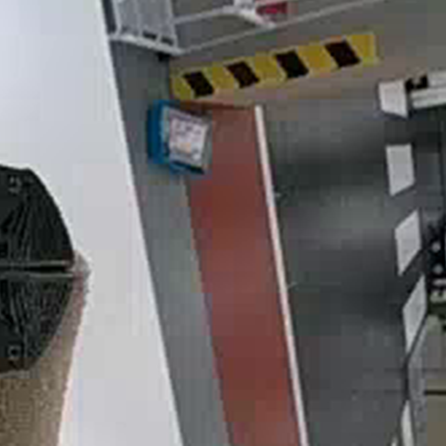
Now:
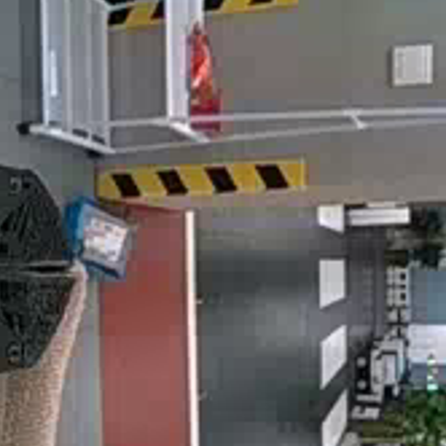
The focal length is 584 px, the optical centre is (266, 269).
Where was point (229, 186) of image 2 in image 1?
[300, 70]
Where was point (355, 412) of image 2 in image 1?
[434, 296]
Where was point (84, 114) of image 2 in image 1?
[151, 15]
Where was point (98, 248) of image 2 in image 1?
[182, 148]
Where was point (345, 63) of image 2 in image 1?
out of view
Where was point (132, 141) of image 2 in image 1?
[200, 36]
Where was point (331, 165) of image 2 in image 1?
[401, 33]
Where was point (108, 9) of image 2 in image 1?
out of view
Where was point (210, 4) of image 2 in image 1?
out of view
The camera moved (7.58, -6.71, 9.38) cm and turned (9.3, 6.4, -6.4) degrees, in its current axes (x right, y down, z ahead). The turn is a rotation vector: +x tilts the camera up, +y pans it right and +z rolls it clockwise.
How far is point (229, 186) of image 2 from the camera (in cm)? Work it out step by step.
Same point in image 1: (300, 70)
Lens distortion: small
Without the rotation = (300, 70) rotated by (-9.3, -6.4, 6.4) degrees = (251, 172)
Parallax in x = 251 - 229 = 22 px
Pixels from centre = 251 - 266 = -15 px
Depth = (focal length × move right - pixels from centre × move ahead) / parallax = (584 × 7.58 - (-15) × 9.38) / 22 = (4426.72 - (-140.7)) / 22 = 4567.42 / 22 = 207.6 cm
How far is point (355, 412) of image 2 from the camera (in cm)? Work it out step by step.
Same point in image 1: (434, 296)
Lens distortion: small
Without the rotation = (434, 296) rotated by (-9.3, -6.4, 6.4) degrees = (359, 406)
Parallax in y = 406 - 412 = -6 px, too small to triangulate
Depth ≈ 902.7 cm
